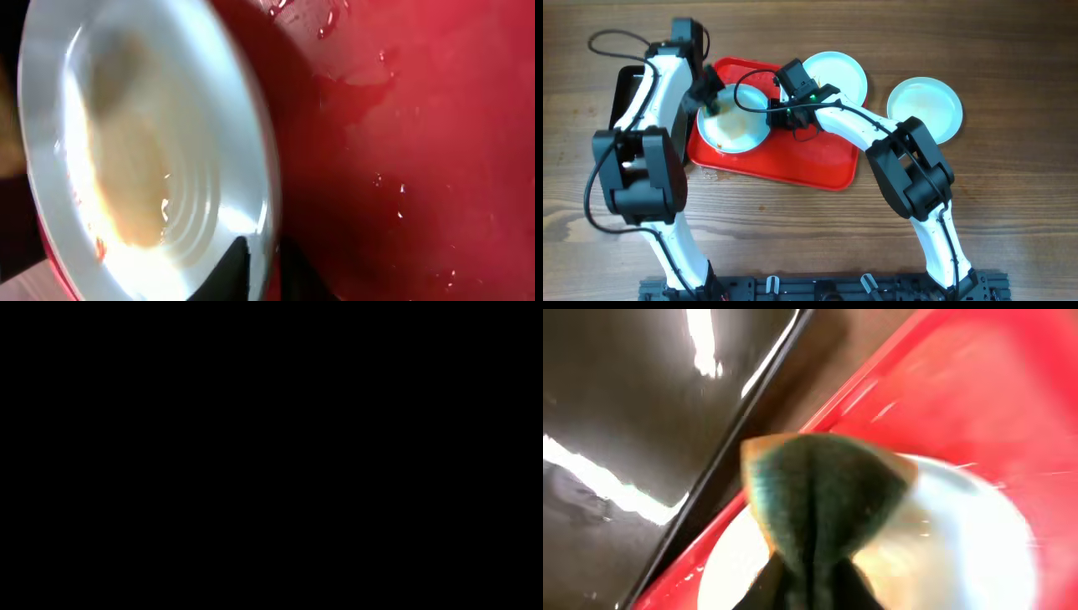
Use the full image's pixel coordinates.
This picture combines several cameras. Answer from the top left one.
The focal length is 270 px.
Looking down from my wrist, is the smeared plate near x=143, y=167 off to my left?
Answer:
yes
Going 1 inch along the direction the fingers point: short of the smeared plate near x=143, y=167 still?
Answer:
yes
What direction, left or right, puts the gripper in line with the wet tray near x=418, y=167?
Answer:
right
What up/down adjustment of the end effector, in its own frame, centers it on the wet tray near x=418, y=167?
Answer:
1.4 inches up
